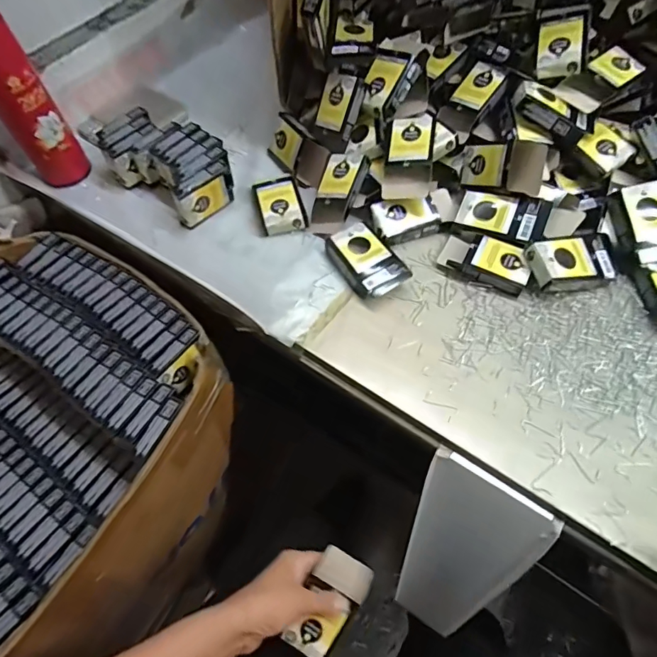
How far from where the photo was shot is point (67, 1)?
0.640m

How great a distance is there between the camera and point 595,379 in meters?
0.459

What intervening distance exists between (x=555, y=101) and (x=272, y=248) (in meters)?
0.373

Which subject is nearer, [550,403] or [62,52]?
[550,403]

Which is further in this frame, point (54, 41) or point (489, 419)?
point (54, 41)

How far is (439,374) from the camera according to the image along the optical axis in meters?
0.470

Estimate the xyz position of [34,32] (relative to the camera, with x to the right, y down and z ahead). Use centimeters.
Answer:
(-38.8, -39.1, 62.0)

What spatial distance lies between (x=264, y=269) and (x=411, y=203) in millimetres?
192

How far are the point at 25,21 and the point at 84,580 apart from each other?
2.207 feet

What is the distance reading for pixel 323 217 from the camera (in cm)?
57.7

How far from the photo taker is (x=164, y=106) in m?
0.747

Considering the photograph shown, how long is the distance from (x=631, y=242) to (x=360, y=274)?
299 mm

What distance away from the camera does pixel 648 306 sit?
1.581 feet

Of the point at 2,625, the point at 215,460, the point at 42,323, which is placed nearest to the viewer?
the point at 2,625

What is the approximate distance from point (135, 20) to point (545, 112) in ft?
1.977

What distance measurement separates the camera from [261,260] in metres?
0.565

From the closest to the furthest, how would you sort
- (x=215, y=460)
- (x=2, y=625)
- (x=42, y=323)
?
(x=2, y=625) → (x=42, y=323) → (x=215, y=460)

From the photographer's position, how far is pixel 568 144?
555 millimetres

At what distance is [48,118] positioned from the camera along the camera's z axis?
0.582 metres

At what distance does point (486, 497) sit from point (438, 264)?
10.14 inches

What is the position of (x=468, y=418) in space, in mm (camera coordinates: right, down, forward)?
(133, 85, 445)

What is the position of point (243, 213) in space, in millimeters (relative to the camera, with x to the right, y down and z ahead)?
(-108, -147, 599)

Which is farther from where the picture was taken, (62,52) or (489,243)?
(62,52)
